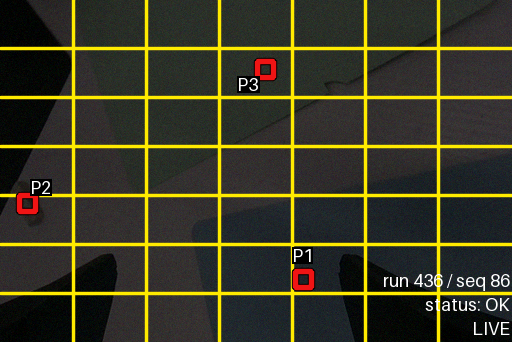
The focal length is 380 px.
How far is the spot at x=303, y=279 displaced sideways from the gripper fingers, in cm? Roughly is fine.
5 cm to the right
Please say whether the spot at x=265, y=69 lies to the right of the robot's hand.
yes
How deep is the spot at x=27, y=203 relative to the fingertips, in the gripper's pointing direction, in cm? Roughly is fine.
21 cm
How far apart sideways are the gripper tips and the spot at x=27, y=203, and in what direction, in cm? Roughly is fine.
23 cm to the left
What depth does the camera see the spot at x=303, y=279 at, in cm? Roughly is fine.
27 cm
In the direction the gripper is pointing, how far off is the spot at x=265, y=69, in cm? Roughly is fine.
17 cm
